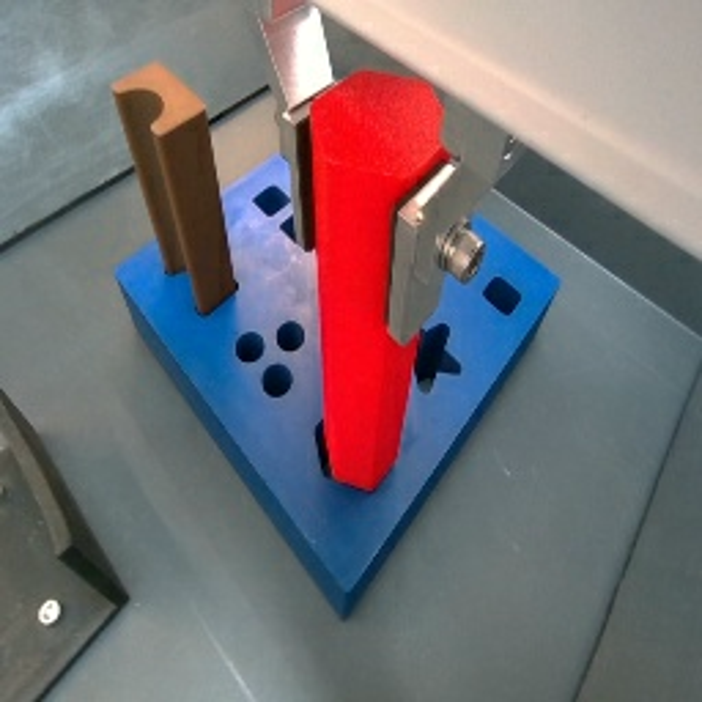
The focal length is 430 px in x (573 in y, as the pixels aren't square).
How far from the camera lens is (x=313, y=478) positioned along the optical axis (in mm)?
234

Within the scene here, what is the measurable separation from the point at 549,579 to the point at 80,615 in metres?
0.277

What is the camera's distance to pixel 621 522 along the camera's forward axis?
0.282m

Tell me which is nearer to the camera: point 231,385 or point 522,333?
point 231,385

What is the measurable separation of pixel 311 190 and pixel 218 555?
0.191m

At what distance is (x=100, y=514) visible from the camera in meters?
0.270

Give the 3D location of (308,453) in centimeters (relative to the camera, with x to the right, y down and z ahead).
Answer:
(-1.9, 4.4, 24.1)

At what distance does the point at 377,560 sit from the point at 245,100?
416 millimetres

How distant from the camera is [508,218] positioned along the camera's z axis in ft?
1.366

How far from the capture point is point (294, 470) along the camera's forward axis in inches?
9.30

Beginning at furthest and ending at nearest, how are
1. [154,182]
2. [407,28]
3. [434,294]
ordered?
[154,182] → [434,294] → [407,28]

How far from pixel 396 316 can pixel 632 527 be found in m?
0.249

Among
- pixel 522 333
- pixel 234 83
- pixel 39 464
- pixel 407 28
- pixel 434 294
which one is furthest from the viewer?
pixel 234 83

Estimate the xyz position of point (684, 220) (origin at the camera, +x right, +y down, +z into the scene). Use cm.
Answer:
(5.1, -1.5, 6.3)

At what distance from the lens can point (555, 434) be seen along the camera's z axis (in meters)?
0.310

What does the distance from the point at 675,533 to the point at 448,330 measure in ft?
0.544

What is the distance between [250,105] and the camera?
1.593 ft

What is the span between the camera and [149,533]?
0.266 meters

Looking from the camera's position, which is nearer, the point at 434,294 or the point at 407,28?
the point at 407,28

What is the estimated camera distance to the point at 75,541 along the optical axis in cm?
20.0

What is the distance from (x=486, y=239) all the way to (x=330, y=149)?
241 mm

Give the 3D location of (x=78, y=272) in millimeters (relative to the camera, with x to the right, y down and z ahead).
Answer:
(-225, -50, 361)
